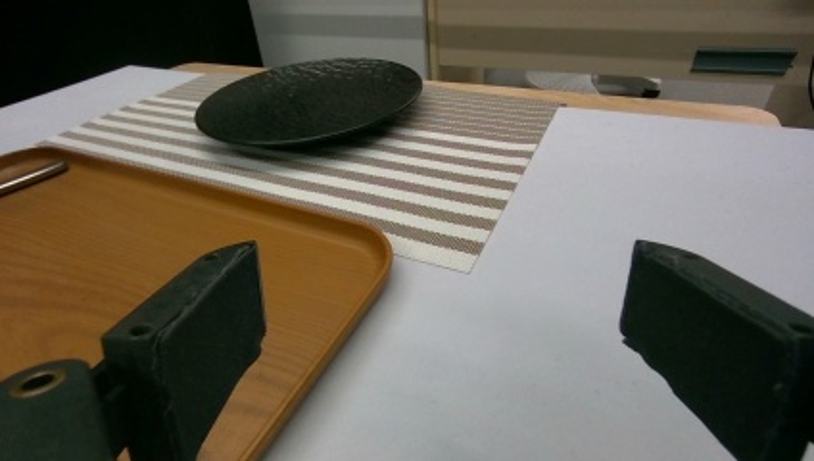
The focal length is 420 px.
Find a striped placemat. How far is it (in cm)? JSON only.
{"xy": [419, 177], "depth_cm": 29.6}
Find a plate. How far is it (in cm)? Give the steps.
Location: (311, 100)
Edge pixels: (196, 121), (421, 83)
Size in pixels = sqrt((421 - 196)**2 + (121 - 83)**2) = 228 px
True size ~ 20.1 cm
Depth = focal length * true size / size in pixels = 420 * 20.1 / 228 = 37.0 cm
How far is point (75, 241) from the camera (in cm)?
26.0
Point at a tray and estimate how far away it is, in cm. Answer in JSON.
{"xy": [108, 225], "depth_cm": 27.1}
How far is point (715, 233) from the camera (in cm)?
22.5
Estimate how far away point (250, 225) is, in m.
0.26
